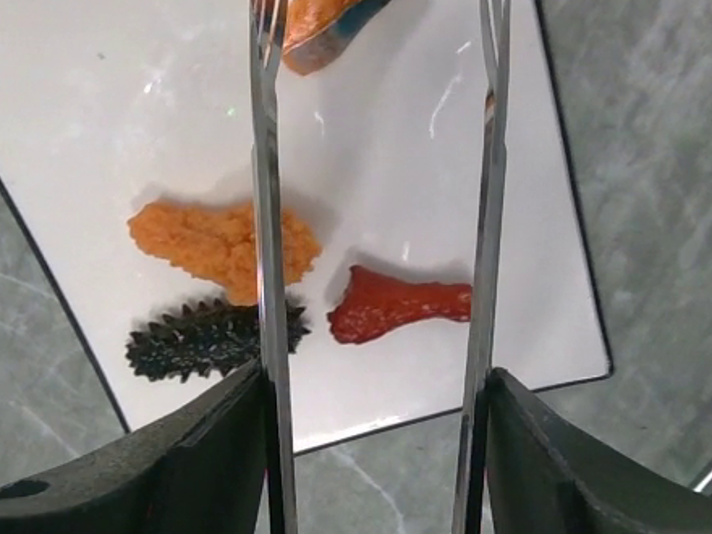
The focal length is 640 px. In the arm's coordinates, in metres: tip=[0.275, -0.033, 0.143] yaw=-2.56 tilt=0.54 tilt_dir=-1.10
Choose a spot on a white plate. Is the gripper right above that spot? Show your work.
White plate: pixel (88, 65)
Where the gripper would land: (373, 244)
Error right in the picture ≈ -0.103 m
Error up in the picture ≈ 0.070 m
Picture right, in the arm's axes = (cos(yaw), sin(yaw)) = (cos(-2.56), sin(-2.56)) = (-0.836, -0.549)
Picture up, in the arm's axes = (-sin(yaw), cos(yaw)) = (0.549, -0.836)
Move = error right × picture right + error up × picture up = -0.103 × (-0.836, -0.549) + 0.070 × (0.549, -0.836) = (0.125, -0.002) m
New position = tip + move = (0.275, -0.033) + (0.125, -0.002) = (0.400, -0.035) m
Distance to move = √(0.125² + (-0.002)²) = 0.125 m
Lined up (within 0.02 m)? 0.125 ≥ 0.02, so no
